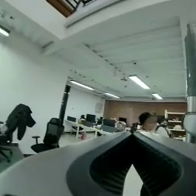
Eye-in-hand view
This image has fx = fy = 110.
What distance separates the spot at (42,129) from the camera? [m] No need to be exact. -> About 3.22 m from the camera.
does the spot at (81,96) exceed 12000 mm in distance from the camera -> no
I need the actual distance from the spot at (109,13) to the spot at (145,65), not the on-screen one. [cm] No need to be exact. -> That's roughly 195 cm.
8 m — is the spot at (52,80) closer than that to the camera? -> yes
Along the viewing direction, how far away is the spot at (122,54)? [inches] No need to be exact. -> Depth: 99 in.
